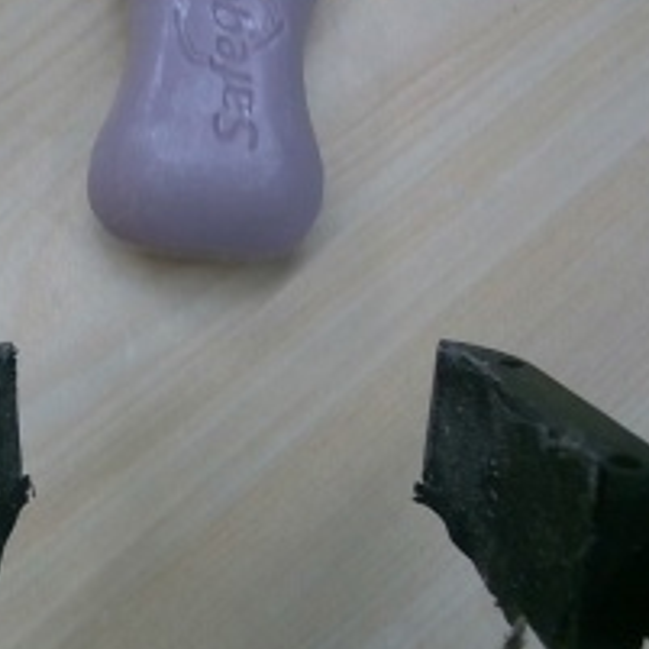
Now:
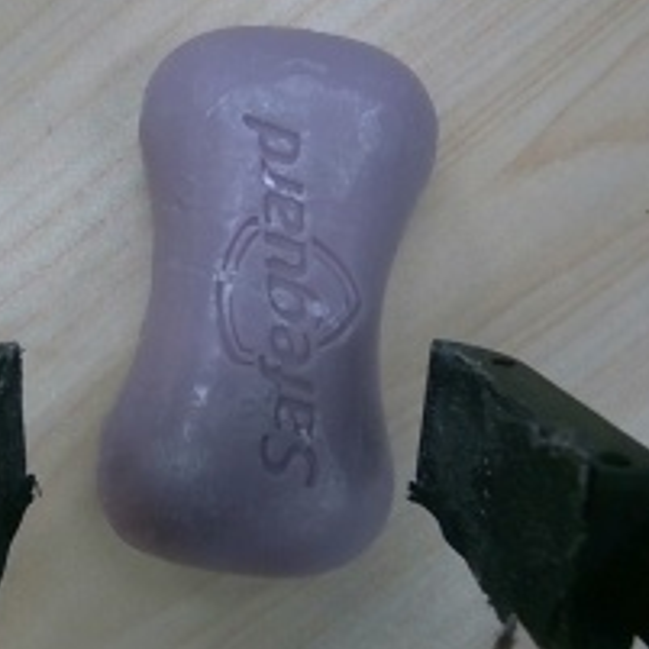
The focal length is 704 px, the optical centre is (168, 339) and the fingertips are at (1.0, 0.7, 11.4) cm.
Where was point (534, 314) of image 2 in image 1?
[433, 84]
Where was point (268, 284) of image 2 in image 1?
[212, 8]
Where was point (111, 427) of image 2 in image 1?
[98, 137]
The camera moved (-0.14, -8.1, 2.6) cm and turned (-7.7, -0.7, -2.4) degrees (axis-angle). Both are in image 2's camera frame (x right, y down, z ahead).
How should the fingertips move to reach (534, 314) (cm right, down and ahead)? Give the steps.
In image 1: (433, 84)
Lens distortion: small
Without the rotation = (433, 84) rotated by (7.7, 0.7, 2.4) degrees = (472, -18)
Parallax in y = -18 − 314 = -332 px
Pixels from centre = -18 − 339 = -357 px
Depth = (focal length × move down − pixels from centre × move ahead) ÷ parallax = (704 × (-8.1) − (-357) × 2.6) ÷ (-332) = (-5702.4 − (-928.2)) ÷ (-332) = -4774.2 ÷ (-332) = 14.4 cm
Right of the camera = (x − centre x) × depth ÷ focal length = (534 − 168) × 14.4 ÷ 704 = 7.5 cm
Down from the camera = (y − centre y) × depth ÷ focal length = (314 − 339) × 14.4 ÷ 704 = -0.5 cm
From the fingertips = (right, down, depth) − fingertips = (7.5, -0.5, 14.4) − (1.0, 0.7, 11.4) = (6.5, -1.2, 3.0) cm
Would the fingertips close on that exact spot? no
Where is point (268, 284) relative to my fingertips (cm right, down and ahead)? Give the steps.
In image 1: (212, 8)
Lens distortion: small
Without the rotation = (212, 8) rotated by (7.7, 0.7, 2.4) degrees = (241, -114)
Parallax in y = -114 − 284 = -398 px
Pixels from centre = -114 − 339 = -453 px
Depth = (focal length × move down − pixels from centre × move ahead) ÷ parallax = (704 × (-8.1) − (-453) × 2.6) ÷ (-398) = (-5702.4 − (-1177.8)) ÷ (-398) = -4524.6 ÷ (-398) = 11.4 cm
Right of the camera = (x − centre x) × depth ÷ focal length = (268 − 168) × 11.4 ÷ 704 = 1.6 cm
Down from the camera = (y − centre y) × depth ÷ focal length = (284 − 339) × 11.4 ÷ 704 = -0.9 cm
From the fingertips = (right, down, depth) − fingertips = (1.6, -0.9, 11.4) − (1.0, 0.7, 11.4) = (0.6, -1.6, 0.0) cm
Would the fingertips close on that exact spot? maybe
